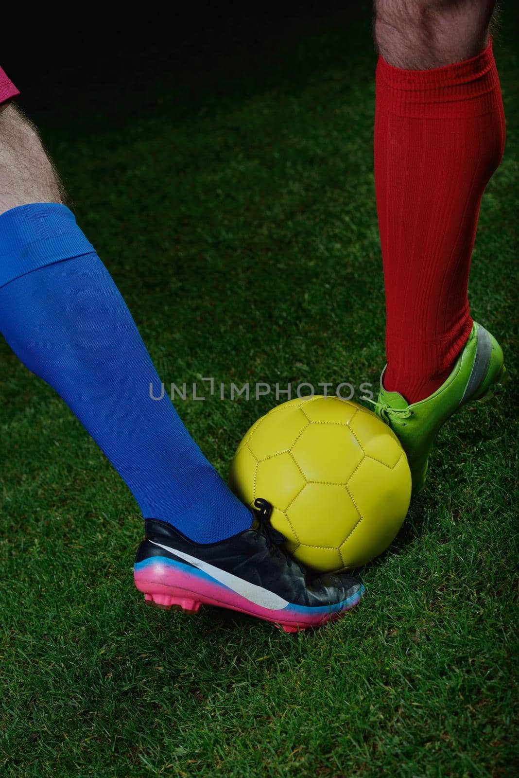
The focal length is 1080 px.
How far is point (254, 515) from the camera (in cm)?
131.6
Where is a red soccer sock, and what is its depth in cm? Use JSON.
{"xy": [430, 207], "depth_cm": 128.6}
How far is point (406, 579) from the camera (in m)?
1.312
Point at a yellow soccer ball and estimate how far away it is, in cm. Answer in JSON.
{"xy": [326, 479], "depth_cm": 131.5}
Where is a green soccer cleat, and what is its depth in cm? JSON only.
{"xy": [443, 400], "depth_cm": 140.1}
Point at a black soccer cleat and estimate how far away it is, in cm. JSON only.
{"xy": [239, 575], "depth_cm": 126.1}
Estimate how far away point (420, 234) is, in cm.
130.7
